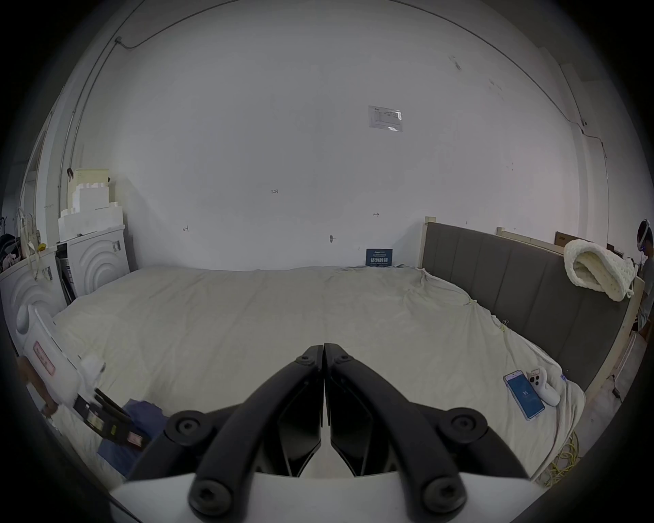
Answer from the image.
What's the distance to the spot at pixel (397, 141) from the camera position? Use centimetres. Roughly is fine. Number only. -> 102
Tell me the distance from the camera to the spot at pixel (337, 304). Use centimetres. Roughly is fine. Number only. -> 72
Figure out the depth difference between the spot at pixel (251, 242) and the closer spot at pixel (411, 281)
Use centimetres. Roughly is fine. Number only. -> 23
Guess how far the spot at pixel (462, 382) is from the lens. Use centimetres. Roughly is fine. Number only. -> 32
